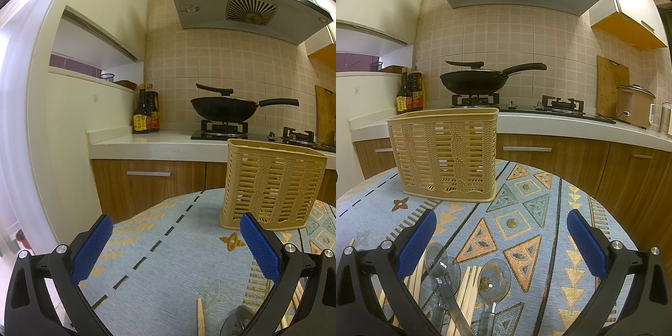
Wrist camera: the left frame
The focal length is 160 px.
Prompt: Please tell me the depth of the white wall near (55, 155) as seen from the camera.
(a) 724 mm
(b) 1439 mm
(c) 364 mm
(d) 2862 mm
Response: (c)

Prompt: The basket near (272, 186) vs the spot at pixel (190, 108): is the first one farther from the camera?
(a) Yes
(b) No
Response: (b)

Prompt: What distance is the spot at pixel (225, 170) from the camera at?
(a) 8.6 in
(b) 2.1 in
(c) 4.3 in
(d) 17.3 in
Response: (d)

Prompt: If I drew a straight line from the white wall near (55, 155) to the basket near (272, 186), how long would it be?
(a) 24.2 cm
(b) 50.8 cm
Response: (b)

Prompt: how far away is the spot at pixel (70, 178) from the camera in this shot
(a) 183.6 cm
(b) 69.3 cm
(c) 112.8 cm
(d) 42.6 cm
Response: (d)

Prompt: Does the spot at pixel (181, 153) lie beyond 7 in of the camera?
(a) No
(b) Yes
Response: (b)

